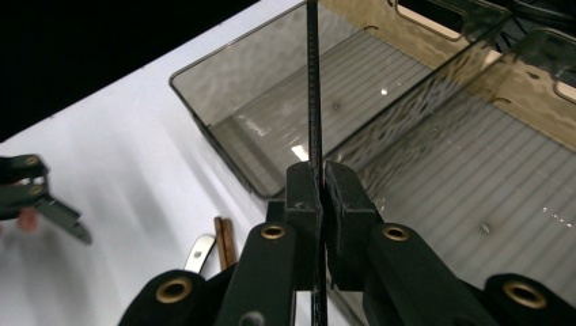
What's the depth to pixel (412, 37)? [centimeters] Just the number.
33.7
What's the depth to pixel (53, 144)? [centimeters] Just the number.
34.6
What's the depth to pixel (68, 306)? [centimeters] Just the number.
24.6
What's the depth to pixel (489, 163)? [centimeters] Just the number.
25.7
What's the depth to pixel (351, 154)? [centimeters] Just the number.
21.5
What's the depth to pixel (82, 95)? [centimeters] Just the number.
42.2
